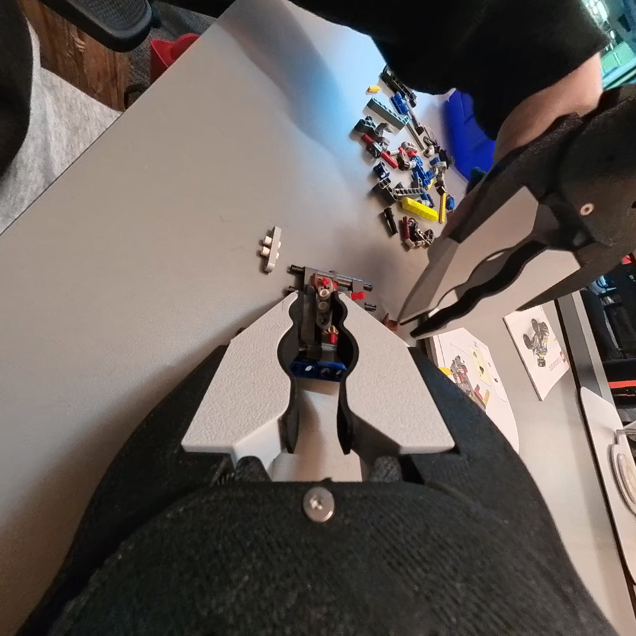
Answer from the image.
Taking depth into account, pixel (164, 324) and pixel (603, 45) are 10.9 inches apart.
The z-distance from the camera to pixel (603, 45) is 5.8 inches.
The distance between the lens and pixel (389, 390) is 3.0 inches.
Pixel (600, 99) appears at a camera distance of 5.2 inches.
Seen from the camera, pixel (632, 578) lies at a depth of 11.8 inches.
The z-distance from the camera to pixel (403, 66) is 8.0 inches.
